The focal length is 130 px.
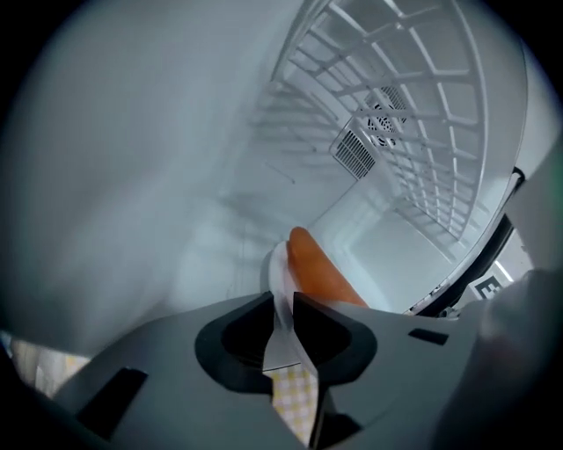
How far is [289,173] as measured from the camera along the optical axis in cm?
20.0

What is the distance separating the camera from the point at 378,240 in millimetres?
288

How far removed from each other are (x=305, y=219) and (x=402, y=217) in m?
0.235

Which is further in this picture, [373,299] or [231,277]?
[373,299]

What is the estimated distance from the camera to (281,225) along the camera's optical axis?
9.68 inches

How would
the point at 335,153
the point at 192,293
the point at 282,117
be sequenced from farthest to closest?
the point at 335,153, the point at 282,117, the point at 192,293

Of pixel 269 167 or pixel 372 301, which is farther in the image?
pixel 372 301

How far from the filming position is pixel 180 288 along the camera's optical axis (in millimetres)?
75

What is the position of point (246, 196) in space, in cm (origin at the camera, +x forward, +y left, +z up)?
(20.4, 5.9, 4.8)

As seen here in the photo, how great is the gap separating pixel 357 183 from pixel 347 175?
0.034 metres

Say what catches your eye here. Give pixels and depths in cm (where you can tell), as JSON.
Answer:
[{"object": "vent", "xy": [354, 152], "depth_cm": 19.8}, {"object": "white plate", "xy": [279, 283]}]

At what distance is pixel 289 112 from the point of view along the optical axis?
0.147 metres

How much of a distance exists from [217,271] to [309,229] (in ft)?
0.669

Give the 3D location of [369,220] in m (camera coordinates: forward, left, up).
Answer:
(0.301, -0.217, 0.017)

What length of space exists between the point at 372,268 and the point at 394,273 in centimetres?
5.4

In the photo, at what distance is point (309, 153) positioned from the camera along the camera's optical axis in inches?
7.37

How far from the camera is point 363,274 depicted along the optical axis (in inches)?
11.06

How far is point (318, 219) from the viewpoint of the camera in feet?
0.866
